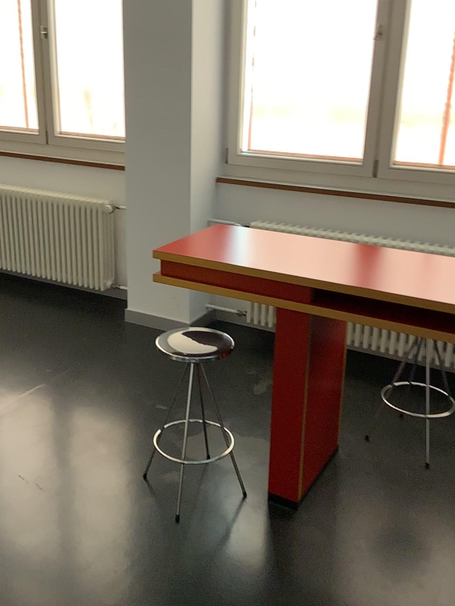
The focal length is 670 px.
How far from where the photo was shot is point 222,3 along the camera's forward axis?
364 centimetres

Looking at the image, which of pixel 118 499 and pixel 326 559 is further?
pixel 118 499

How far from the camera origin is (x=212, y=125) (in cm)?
379

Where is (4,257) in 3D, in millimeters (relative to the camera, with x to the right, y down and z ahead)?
(-1573, -318, 4692)

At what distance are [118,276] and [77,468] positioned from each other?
1.79m

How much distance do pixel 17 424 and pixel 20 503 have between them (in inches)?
22.1

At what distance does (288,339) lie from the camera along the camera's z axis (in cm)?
245

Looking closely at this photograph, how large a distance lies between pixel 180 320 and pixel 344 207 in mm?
1148

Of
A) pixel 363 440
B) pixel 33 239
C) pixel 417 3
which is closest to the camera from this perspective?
pixel 363 440

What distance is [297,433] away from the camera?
2.46 metres

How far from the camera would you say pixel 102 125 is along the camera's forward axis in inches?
173

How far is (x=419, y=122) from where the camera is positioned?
11.3 ft

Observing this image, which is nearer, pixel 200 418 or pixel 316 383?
pixel 316 383

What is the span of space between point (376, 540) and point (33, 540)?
1156 mm

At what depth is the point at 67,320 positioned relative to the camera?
4.15 meters

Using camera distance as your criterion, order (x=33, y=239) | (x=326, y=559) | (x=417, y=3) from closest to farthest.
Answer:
(x=326, y=559)
(x=417, y=3)
(x=33, y=239)

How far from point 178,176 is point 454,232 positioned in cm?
147

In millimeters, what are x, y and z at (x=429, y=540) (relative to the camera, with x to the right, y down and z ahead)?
(690, 812, 2362)

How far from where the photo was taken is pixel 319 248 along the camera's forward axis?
245cm

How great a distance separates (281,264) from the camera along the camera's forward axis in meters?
2.33

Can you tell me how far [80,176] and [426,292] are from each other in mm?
2938

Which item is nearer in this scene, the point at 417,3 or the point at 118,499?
the point at 118,499

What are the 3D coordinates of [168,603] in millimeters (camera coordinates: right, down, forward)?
(-176, 894, 2042)
